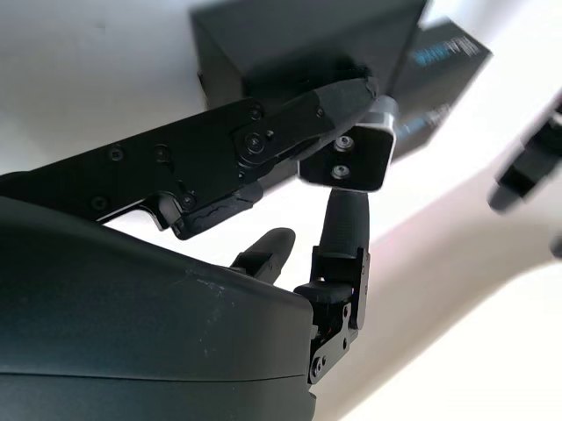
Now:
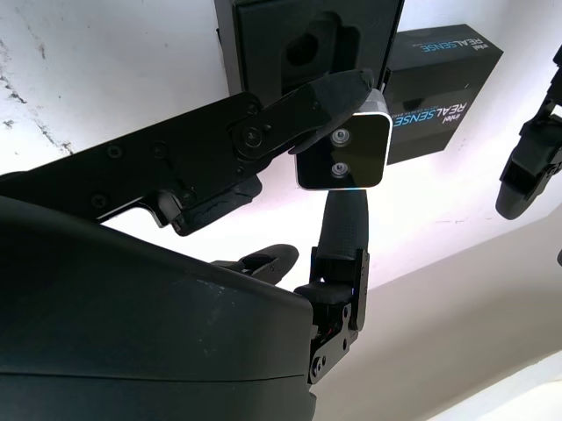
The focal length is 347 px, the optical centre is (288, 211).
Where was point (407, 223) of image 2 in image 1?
[375, 198]
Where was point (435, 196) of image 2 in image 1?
[401, 171]
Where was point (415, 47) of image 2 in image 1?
[410, 58]
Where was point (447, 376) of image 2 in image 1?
[416, 322]
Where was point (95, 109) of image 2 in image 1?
hidden
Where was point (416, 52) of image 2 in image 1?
[412, 64]
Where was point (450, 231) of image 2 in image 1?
[410, 194]
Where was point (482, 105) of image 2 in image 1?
hidden
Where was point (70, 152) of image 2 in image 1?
hidden
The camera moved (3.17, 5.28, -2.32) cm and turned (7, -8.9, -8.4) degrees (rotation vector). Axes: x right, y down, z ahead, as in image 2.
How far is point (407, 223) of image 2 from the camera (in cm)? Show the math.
In image 1: (375, 198)
Lens distortion: small
Corrected for the turn = (375, 198) rotated by (-7, 8.9, 8.4) degrees = (433, 259)
Shift in y = 259 - 223 = 36 px
Pixels from centre = 259 - 211 = 48 px
Depth = (focal length * move down - pixels from centre * move ahead) / shift = (347 * 5.28 - 48 * (-2.32)) / 36 = (1832.16 - (-111.36)) / 36 = 1943.52 / 36 = 54.0 cm
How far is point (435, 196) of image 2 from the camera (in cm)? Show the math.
In image 1: (401, 171)
Lens distortion: small
Corrected for the turn = (401, 171) rotated by (-7, 8.9, 8.4) degrees = (465, 234)
Shift in y = 234 - 196 = 38 px
Pixels from centre = 234 - 211 = 23 px
Depth = (focal length * move down - pixels from centre * move ahead) / shift = (347 * 5.28 - 23 * (-2.32)) / 38 = (1832.16 - (-53.36)) / 38 = 1885.52 / 38 = 49.6 cm
